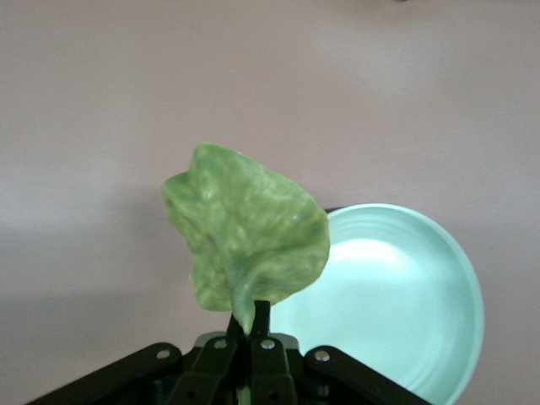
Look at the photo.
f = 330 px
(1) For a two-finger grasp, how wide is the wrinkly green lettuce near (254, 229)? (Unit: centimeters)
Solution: Approx. 7.2 centimeters.
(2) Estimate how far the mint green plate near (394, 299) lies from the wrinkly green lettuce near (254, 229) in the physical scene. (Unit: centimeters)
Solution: Approx. 20.9 centimeters.
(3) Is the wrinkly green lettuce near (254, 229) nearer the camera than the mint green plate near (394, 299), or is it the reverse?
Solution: The wrinkly green lettuce.
